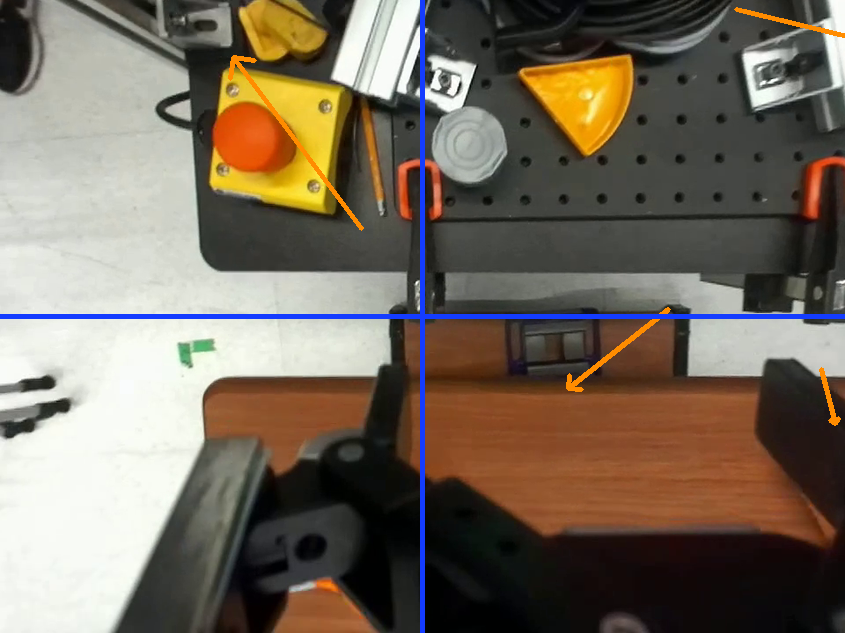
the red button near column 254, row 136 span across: 43 millimetres.
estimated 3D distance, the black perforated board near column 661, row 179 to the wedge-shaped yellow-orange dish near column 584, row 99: 74 millimetres.
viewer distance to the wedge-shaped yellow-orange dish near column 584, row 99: 416 millimetres.
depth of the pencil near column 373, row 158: 432 millimetres.
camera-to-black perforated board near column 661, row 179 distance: 428 millimetres.
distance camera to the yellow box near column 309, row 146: 384 millimetres.
